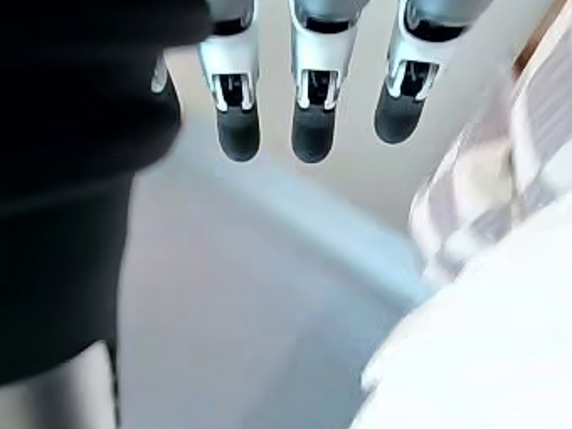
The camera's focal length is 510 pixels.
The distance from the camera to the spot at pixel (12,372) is six centimetres.
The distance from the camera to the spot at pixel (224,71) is sixteen centimetres.
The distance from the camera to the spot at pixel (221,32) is fourteen centimetres.
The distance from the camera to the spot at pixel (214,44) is fifteen centimetres.
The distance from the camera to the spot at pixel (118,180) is six centimetres.
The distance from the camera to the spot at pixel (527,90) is sixty-seven centimetres.
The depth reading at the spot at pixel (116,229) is seven centimetres.
